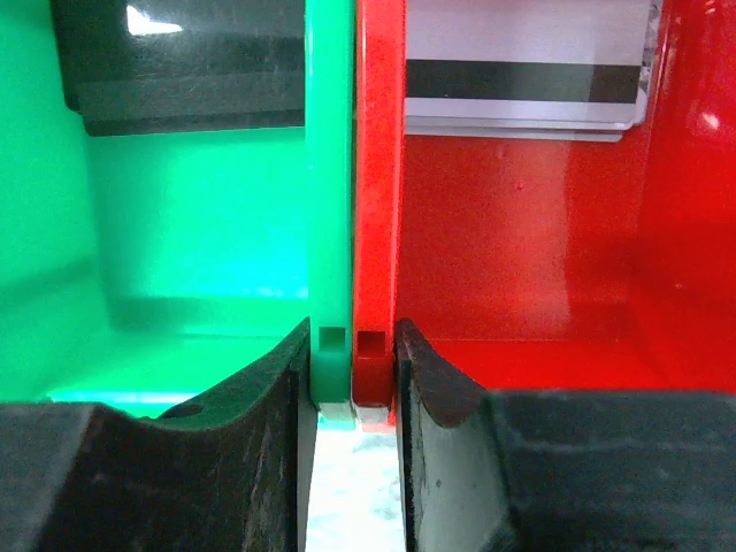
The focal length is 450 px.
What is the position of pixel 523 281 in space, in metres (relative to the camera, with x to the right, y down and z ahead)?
(0.063, 0.004, 0.193)

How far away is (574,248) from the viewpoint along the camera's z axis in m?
0.191

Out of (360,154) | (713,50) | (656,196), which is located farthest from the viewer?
(656,196)

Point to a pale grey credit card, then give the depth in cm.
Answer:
[522,69], 16.3 cm

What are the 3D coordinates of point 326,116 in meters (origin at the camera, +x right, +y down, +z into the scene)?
(-0.011, -0.034, 0.097)

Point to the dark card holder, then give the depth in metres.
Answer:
(184, 69), 0.158 metres

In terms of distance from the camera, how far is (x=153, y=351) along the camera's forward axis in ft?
0.585

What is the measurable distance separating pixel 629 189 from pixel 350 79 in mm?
139

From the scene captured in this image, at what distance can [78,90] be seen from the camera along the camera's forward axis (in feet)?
0.527

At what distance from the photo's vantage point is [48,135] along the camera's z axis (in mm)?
155

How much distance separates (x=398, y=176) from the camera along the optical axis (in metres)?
0.100

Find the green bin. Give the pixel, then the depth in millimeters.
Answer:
[173, 253], 183 millimeters

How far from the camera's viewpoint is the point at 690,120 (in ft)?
0.525

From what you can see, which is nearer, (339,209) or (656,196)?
(339,209)

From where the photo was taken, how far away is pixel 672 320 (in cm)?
17.1

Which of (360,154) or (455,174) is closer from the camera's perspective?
(360,154)

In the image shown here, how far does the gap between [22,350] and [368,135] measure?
140 mm

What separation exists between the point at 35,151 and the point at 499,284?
178 millimetres

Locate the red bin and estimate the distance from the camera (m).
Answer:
(518, 253), 0.190 m

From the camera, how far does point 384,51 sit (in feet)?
0.308

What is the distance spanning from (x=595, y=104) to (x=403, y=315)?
11.0 cm
